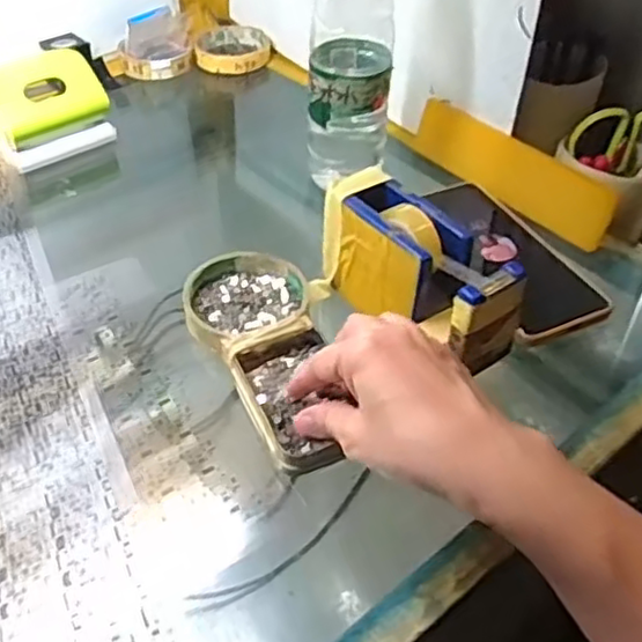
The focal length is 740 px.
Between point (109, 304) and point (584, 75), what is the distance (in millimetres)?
459

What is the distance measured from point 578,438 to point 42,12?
2.298ft

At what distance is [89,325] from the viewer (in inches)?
19.73

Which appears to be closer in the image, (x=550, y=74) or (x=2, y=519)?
(x=2, y=519)

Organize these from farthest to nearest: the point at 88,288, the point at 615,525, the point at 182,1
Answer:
the point at 182,1, the point at 88,288, the point at 615,525

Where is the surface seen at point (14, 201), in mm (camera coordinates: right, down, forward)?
(-255, -99, 589)

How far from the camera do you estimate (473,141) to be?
62.8 centimetres

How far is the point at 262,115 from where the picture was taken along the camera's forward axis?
0.948m

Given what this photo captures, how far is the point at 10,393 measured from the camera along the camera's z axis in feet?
1.500

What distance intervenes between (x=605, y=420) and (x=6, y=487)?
13.81 inches

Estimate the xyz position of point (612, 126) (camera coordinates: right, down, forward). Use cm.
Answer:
(23.6, -15.9, 60.3)

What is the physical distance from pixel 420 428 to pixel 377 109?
0.310 m

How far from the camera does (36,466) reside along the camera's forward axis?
16.37 inches

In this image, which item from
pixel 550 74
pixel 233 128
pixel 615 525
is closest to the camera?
pixel 615 525

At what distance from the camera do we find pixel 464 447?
13.41 inches

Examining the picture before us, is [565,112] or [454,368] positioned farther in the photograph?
[565,112]

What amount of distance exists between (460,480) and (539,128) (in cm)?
40.6

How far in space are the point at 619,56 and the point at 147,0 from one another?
0.492m

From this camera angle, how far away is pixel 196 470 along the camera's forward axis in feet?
1.388

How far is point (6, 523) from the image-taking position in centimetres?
38.4

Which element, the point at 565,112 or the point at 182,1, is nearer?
the point at 565,112

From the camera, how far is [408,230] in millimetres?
451

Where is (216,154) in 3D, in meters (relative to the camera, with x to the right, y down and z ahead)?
(-0.145, -0.232, 0.998)
